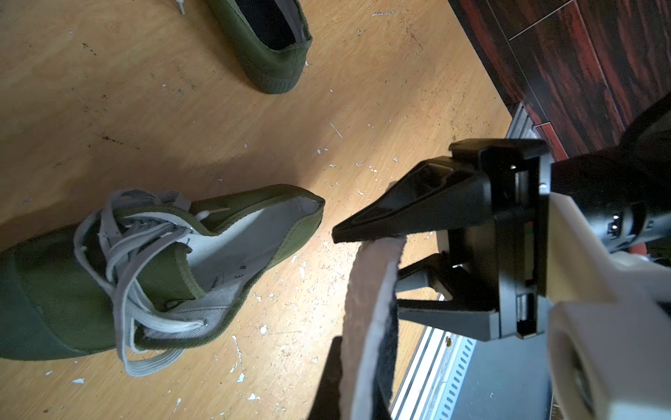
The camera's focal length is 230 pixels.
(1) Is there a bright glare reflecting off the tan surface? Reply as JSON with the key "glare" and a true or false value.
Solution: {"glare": true}
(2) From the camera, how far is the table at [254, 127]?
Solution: About 11.2 inches.
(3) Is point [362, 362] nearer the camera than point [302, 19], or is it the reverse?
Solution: Point [362, 362].
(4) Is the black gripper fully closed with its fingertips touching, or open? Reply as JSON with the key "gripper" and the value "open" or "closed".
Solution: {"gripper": "open"}
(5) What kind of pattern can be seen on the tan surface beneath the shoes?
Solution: The tan surface has a wood-grain pattern.
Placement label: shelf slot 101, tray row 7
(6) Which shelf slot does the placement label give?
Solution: The label gives shelf slot 101.
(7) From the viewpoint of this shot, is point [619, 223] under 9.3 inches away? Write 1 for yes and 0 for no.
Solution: 1
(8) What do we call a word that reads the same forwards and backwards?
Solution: A palindrome
